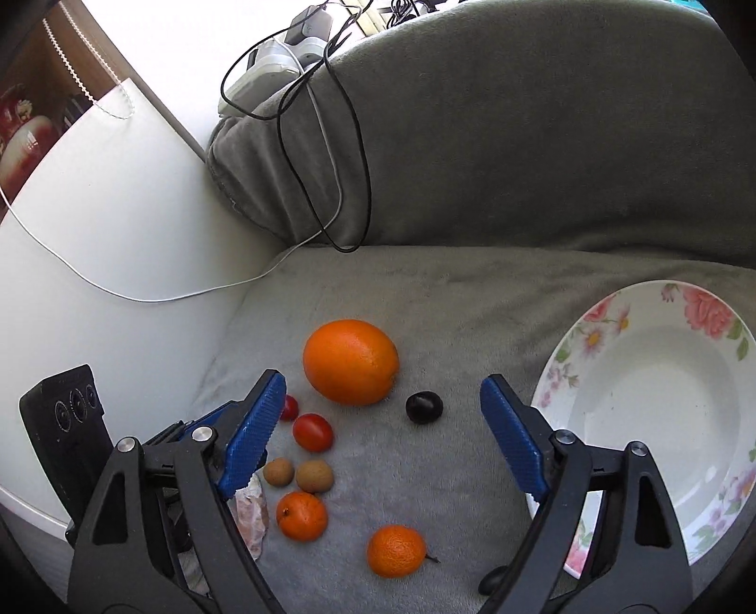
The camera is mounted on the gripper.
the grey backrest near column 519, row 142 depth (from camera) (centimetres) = 17.1
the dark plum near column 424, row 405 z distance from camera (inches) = 7.1
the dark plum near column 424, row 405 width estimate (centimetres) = 2.6
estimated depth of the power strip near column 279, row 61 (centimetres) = 21.5
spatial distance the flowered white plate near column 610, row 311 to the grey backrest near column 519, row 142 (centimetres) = 13.2
